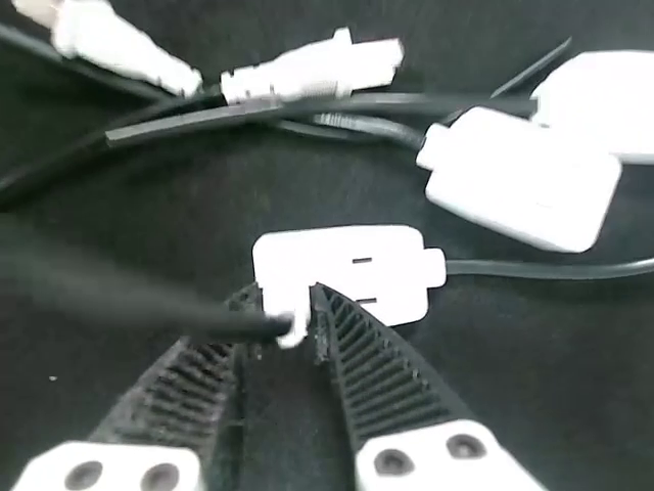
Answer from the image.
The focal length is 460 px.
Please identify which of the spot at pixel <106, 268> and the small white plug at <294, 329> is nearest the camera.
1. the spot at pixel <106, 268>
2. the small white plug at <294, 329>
2. the small white plug at <294, 329>
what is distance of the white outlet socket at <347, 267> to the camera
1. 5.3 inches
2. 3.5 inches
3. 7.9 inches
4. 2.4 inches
1. 5.3 inches
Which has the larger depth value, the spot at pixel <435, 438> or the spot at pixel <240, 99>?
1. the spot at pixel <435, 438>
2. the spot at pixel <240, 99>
2. the spot at pixel <240, 99>
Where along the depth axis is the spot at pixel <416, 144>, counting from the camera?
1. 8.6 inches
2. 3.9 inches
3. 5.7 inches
3. 5.7 inches
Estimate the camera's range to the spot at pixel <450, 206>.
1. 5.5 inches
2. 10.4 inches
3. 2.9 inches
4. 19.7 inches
1. 5.5 inches
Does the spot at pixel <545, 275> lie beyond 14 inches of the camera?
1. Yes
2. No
2. No
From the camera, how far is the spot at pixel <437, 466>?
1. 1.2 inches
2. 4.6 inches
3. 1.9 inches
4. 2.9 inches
4. 2.9 inches
